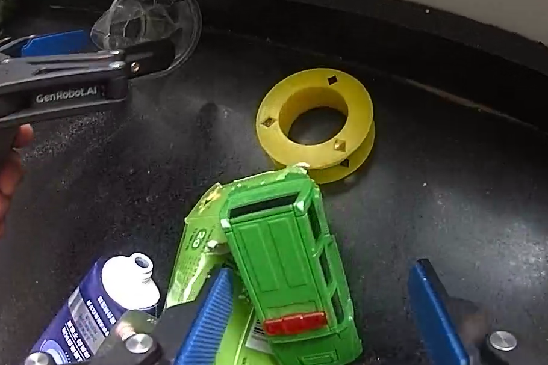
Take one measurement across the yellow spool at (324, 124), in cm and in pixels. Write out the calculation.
Real size ≈ 5.9 cm
Edges: (262, 101), (373, 143)
Size in pixels = √((373 − 262)² + (143 − 101)²) = 119 px
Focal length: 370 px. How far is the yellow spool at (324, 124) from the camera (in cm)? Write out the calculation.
Depth = focal length × real size / size in pixels = 370 × 5.9 / 119 = 18.3 cm
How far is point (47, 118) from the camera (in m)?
0.123
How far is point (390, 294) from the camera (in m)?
0.153
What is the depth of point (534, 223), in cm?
15.2
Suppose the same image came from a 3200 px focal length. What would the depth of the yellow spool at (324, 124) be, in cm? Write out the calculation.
Depth = focal length × real size / size in pixels = 3200 × 5.9 / 119 = 158.7 cm
